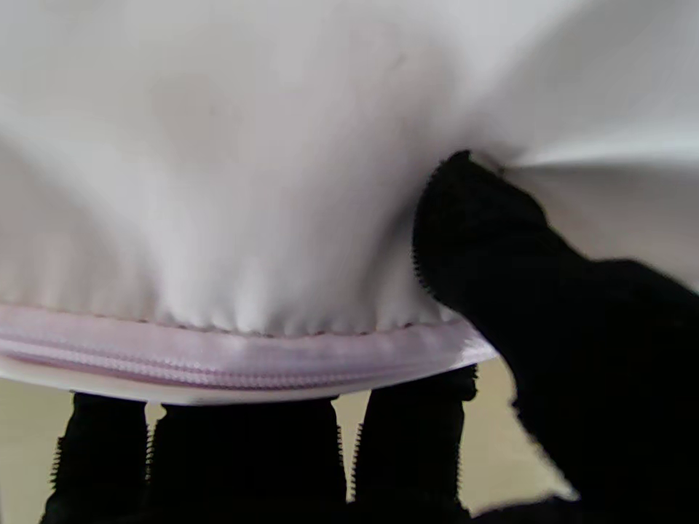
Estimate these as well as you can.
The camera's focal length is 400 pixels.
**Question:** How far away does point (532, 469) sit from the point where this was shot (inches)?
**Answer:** Around 12.2 in

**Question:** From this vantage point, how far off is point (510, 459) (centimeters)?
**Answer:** Around 30.6 cm

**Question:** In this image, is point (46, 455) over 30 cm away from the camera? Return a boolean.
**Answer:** False

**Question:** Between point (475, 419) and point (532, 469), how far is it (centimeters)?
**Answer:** Around 6.0 cm

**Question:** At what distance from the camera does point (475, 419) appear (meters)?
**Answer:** Around 0.300 m

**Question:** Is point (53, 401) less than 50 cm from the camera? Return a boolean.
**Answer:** True

